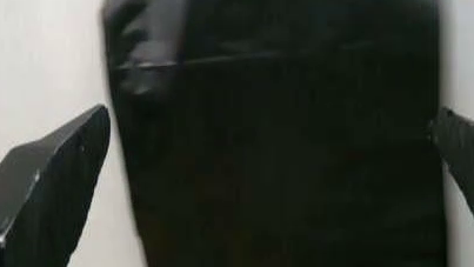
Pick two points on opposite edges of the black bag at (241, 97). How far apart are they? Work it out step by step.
Physical size ~ 29.7 cm
Edge pixels: (113, 101), (438, 91)
Size in the image = sqrt((438 - 113)**2 + (101 - 91)**2) = 325 px
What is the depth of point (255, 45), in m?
0.317
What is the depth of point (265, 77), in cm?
32.4
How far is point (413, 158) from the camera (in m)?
0.300
